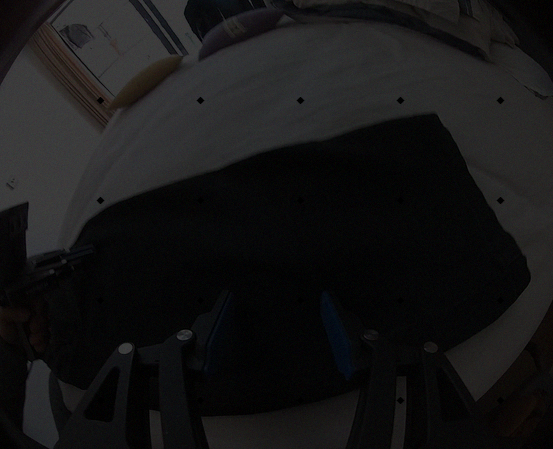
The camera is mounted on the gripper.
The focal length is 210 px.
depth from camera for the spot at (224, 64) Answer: Approx. 44.6 cm
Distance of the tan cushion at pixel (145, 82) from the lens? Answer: Approx. 64.4 cm
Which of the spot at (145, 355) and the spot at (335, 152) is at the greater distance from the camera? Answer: The spot at (335, 152)
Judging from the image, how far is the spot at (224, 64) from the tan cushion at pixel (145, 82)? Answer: Approx. 55.1 cm
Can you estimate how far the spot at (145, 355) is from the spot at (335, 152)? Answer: Approx. 17.4 cm
